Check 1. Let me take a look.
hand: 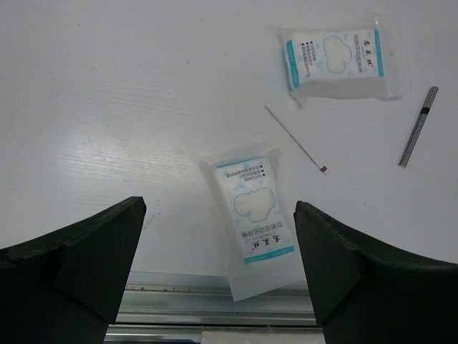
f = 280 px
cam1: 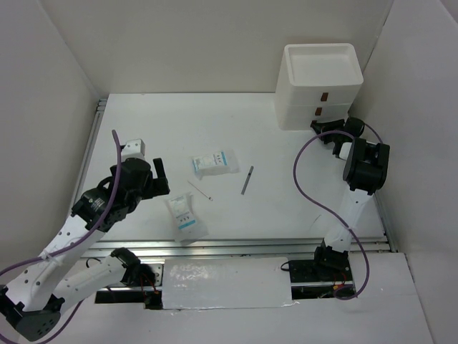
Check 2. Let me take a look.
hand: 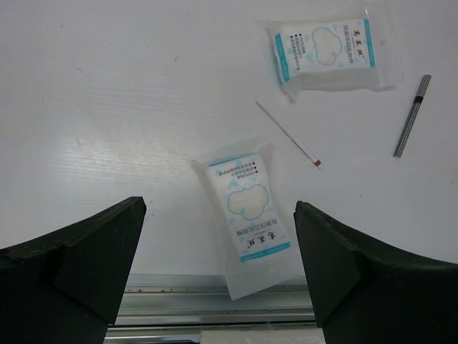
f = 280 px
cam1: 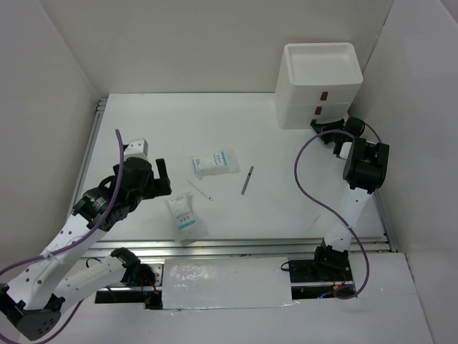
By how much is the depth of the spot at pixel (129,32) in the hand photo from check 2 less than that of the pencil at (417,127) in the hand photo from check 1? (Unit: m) 0.055 metres.
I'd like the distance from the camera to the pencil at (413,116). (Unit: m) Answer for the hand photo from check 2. 0.396 metres.
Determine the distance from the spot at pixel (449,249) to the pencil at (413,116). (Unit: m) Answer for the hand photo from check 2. 0.199 metres.
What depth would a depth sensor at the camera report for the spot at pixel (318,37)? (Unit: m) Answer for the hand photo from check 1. 0.349 metres.
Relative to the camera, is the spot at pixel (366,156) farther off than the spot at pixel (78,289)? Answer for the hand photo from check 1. Yep.
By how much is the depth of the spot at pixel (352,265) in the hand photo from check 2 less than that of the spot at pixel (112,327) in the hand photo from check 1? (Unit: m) 0.259 metres.
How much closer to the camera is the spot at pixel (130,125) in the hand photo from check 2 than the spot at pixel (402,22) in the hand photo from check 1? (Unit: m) 0.063 metres.
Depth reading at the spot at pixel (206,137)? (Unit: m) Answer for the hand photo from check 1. 0.360 metres.
